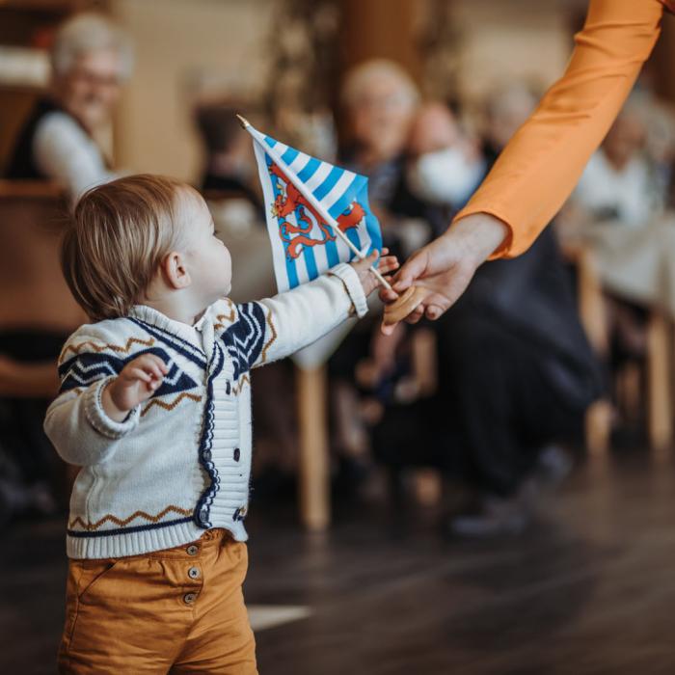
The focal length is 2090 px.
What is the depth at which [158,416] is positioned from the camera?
2.36 m

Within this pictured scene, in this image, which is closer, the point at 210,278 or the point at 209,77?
the point at 210,278

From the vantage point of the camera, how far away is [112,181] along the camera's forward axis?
2.45m

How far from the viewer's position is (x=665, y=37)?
52.7ft

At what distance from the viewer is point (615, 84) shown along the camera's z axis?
2.87m

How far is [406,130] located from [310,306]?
13.6 feet

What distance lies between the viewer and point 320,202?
2639mm

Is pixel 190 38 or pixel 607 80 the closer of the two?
pixel 607 80

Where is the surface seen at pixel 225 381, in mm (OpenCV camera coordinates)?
(-131, 51, 2427)

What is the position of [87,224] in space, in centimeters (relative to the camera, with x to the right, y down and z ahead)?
(-28, -13, 236)

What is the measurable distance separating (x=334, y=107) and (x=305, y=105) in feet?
0.45

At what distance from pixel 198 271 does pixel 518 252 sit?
577 millimetres

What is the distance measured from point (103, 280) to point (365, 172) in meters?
4.33

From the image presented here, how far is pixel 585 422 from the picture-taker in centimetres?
776

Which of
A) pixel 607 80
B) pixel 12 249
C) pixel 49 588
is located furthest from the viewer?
pixel 12 249

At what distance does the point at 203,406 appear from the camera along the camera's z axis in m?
2.39

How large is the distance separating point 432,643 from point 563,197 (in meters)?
1.04

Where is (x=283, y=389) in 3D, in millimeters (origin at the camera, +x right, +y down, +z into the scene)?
(-177, 171, 6922)

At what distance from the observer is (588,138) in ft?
9.42

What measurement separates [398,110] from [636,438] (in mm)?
1839

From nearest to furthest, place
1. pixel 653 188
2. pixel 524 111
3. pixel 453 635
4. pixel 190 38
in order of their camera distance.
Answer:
pixel 453 635 → pixel 524 111 → pixel 653 188 → pixel 190 38

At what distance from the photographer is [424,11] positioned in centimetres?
1450
